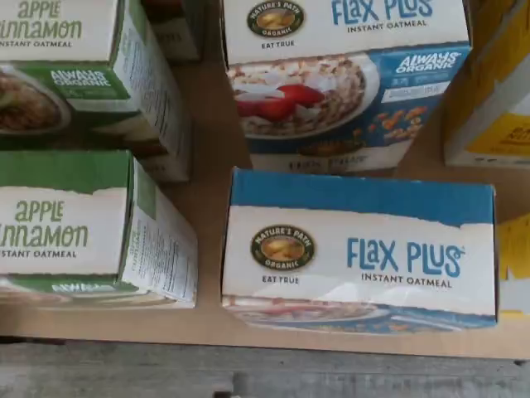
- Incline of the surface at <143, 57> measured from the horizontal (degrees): 89°
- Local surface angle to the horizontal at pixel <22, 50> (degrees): 1°
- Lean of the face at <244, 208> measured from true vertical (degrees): 85°
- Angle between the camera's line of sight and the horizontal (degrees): 76°
